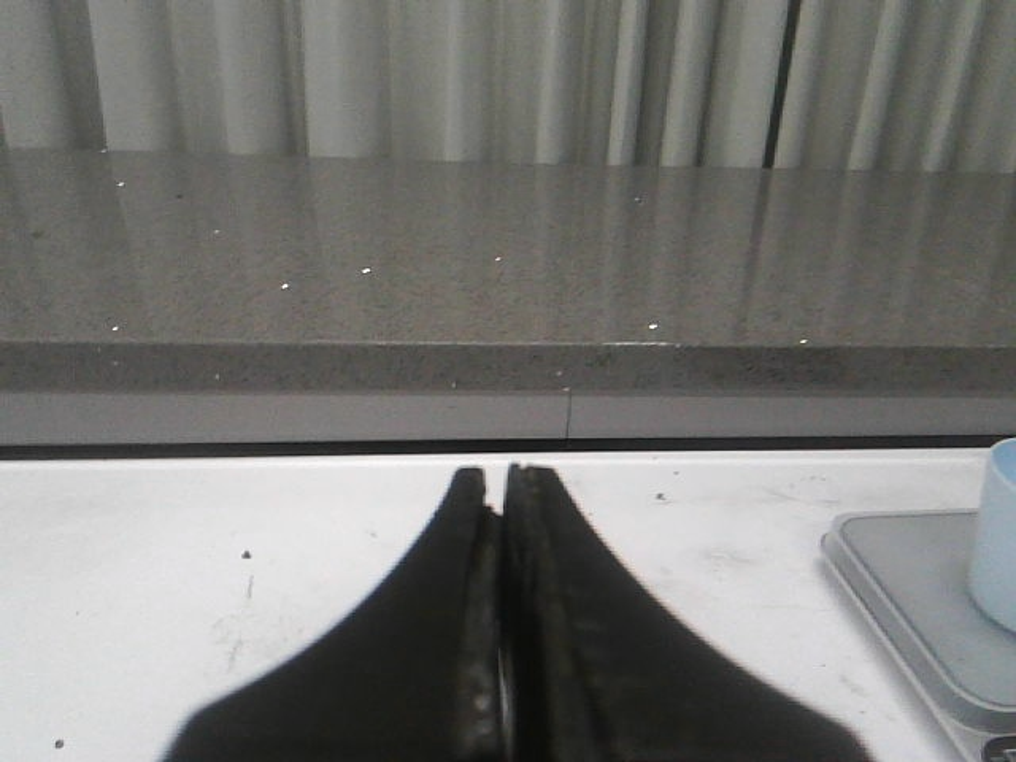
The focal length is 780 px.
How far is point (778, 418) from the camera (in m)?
0.618
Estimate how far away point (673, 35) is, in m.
1.130
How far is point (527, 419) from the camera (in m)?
0.600
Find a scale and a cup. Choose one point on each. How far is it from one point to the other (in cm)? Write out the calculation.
Scale: pixel (897, 562), depth ≈ 44.7 cm
Cup: pixel (992, 564), depth ≈ 39.7 cm
Offset across the image ≈ 2.7 cm
Depth offset = 44.7 - 39.7 = 5.0 cm
Distance = sqrt(offset across the image^2 + depth offset^2) = sqrt(2.7^2 + 5.0^2) = 5.7 cm
